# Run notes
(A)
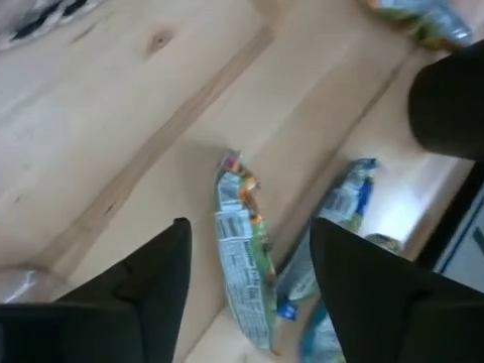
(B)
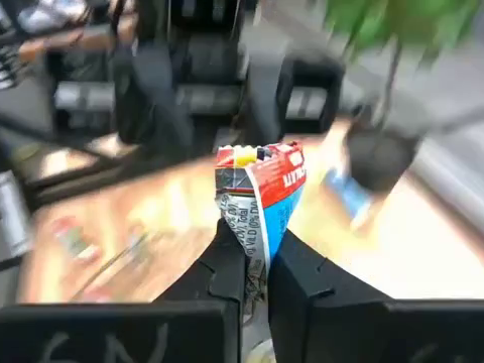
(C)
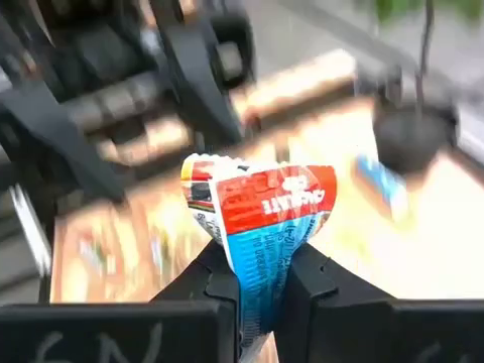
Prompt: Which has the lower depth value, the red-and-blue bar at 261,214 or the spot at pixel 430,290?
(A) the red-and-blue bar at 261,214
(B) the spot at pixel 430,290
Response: (A)

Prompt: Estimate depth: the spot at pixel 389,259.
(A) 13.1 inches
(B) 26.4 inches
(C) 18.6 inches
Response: (C)

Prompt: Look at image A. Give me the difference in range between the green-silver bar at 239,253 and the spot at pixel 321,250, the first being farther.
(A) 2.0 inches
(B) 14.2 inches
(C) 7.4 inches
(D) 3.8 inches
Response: (D)

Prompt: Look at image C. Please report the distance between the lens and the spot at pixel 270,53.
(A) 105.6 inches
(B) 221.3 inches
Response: (A)

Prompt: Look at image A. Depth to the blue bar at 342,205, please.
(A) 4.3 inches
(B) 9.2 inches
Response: (B)

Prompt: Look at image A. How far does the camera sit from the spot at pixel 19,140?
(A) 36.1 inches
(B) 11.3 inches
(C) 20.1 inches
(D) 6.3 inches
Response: (D)

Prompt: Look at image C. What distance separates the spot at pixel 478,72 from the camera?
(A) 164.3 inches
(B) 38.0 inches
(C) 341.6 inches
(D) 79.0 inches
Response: (D)

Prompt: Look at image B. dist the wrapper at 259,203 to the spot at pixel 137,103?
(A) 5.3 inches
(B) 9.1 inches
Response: (A)

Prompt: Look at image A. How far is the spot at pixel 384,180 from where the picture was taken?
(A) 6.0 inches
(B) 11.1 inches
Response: (B)

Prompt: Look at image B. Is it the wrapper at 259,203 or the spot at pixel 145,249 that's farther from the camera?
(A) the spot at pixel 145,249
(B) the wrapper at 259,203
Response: (A)

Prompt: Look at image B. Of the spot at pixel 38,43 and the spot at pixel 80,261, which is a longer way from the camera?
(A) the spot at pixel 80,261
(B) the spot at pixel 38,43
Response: (B)

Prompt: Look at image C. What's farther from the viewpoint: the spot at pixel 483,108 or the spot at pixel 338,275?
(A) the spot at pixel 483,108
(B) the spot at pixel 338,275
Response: (A)

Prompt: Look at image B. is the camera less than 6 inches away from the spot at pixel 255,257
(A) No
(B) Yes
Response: (B)

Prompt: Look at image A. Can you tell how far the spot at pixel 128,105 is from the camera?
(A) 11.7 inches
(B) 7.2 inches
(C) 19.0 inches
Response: (B)

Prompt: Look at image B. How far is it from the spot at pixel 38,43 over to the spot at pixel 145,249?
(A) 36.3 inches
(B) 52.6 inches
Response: (B)

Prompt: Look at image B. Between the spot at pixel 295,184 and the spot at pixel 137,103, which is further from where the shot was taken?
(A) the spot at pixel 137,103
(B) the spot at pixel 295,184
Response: (A)

